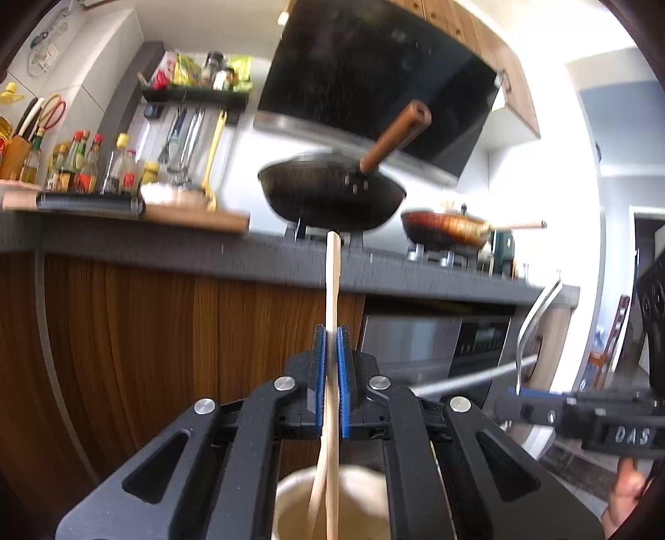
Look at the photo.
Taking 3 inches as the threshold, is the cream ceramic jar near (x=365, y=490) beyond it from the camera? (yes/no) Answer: yes
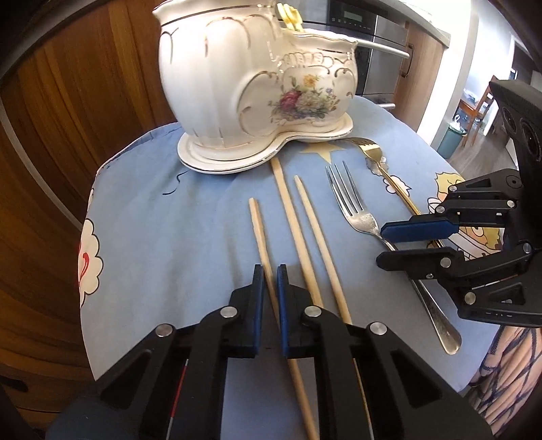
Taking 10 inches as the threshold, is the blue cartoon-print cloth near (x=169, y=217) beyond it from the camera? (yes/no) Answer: no
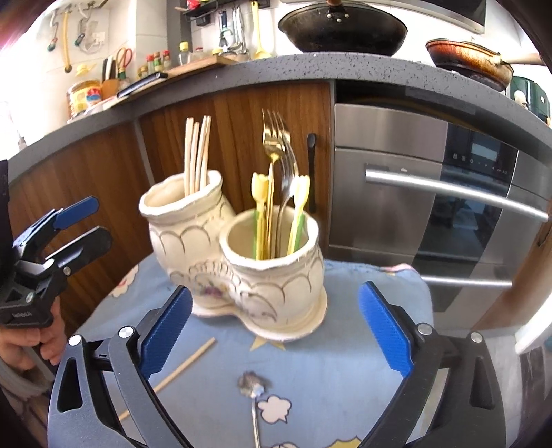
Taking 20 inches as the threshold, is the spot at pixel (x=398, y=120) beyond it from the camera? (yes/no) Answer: no
